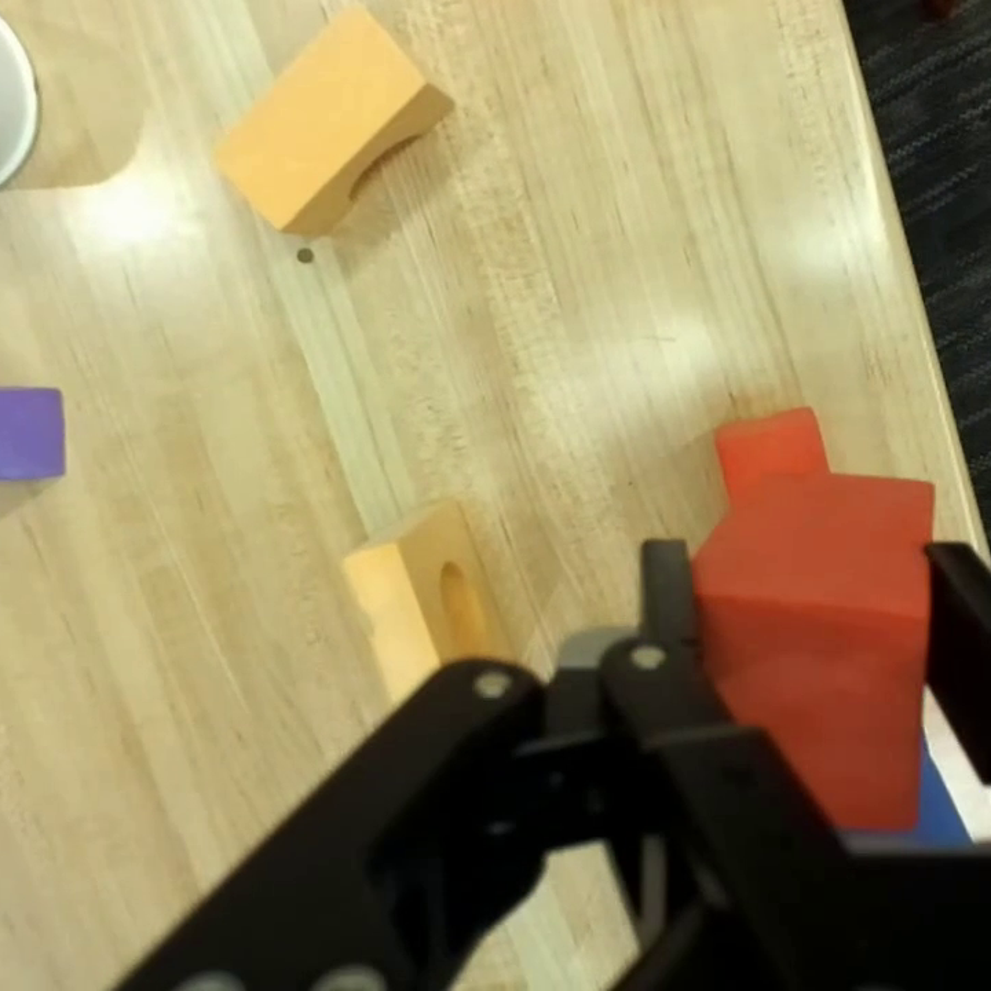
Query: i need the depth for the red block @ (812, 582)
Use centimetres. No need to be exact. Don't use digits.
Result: sixteen centimetres
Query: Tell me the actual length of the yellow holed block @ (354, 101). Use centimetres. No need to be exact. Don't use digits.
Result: eight centimetres
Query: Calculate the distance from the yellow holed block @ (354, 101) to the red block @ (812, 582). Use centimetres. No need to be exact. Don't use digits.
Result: twenty-seven centimetres
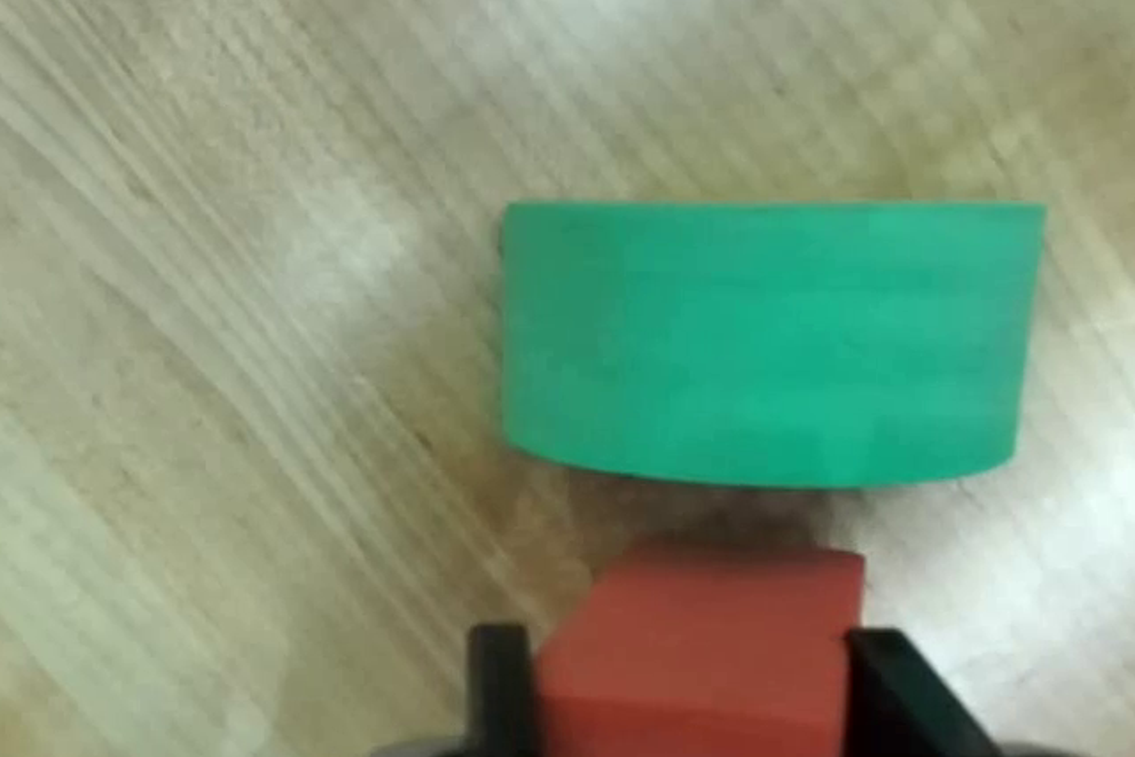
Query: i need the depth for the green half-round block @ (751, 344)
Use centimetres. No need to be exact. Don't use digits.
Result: seventeen centimetres
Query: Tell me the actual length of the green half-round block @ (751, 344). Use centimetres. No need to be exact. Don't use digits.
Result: eight centimetres
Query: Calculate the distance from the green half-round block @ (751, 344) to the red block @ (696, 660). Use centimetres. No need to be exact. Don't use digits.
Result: four centimetres
